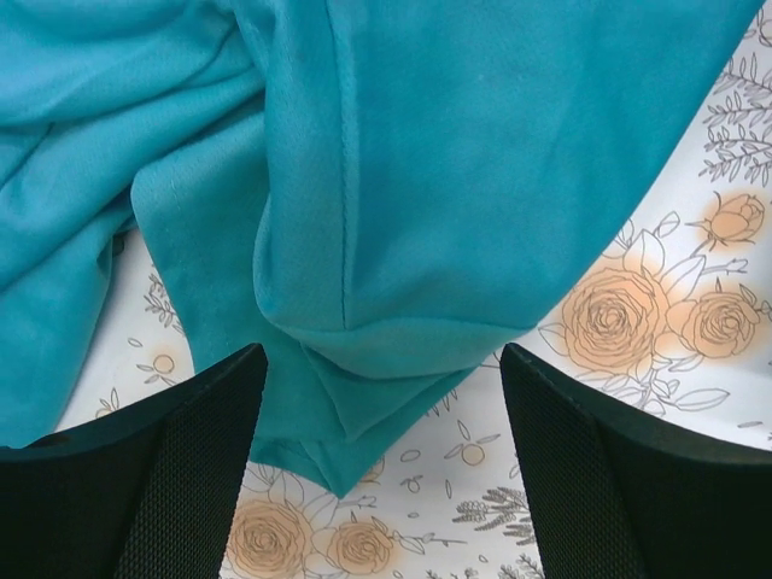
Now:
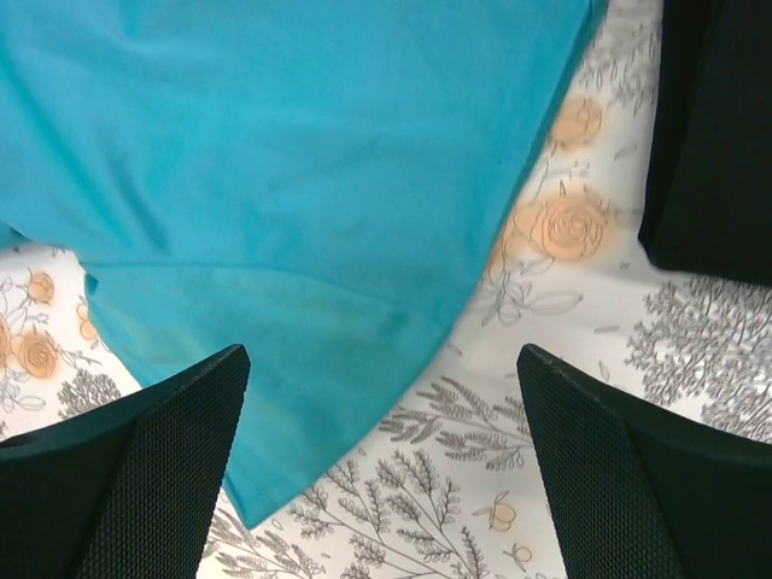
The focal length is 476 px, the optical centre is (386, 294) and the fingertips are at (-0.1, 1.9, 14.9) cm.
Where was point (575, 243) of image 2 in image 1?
[727, 339]
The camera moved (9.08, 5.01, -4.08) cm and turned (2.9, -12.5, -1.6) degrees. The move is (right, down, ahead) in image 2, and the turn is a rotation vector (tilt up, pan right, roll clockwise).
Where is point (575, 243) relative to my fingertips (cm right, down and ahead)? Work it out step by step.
In image 1: (727, 339)
Lens distortion: small
Corrected for the turn = (727, 339) rotated by (-2.9, 12.5, 1.6) degrees = (918, 389)
Shift in x = 918 - 575 = 343 px
Pixels from centre = 918 - 386 = 532 px
Depth = (focal length * move right - pixels from centre * move ahead) / shift = (476 * 9.08 - 532 * (-4.08)) / 343 = (4322.08 - (-2170.56)) / 343 = 6492.64 / 343 = 18.9 cm
Right of the camera = (x - centre x) * depth / focal length = (575 - 386) * 18.9 / 476 = 7.5 cm
Down from the camera = (y - centre y) * depth / focal length = (243 - 294) * 18.9 / 476 = -2.0 cm
Offset = (right, down, depth) - fingertips = (7.5, -2.0, 18.9) - (-0.1, 1.9, 14.9) = (7.6, -3.9, 4.0) cm
Between the fingers? no
